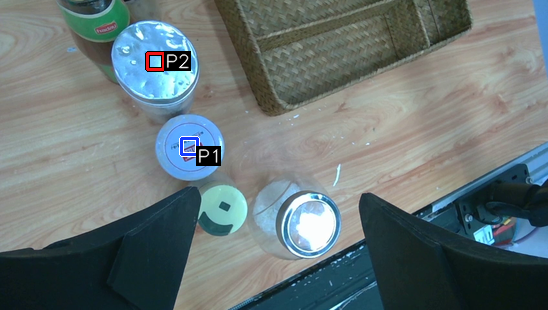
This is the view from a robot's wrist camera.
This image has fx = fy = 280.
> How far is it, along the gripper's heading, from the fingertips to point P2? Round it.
About 9 cm, forward only.
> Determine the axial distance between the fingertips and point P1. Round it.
Estimated 9 cm.
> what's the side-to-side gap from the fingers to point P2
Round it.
For point P2: 9 cm to the left.
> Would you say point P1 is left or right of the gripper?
It's left for point P1.
